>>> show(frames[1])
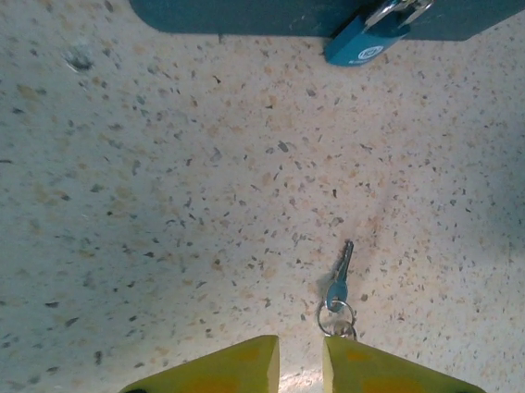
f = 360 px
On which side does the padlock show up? right
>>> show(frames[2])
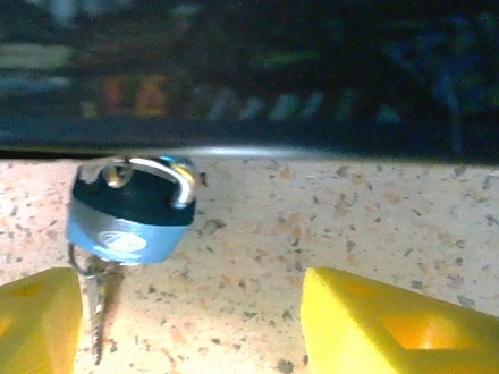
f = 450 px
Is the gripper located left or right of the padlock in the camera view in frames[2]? right
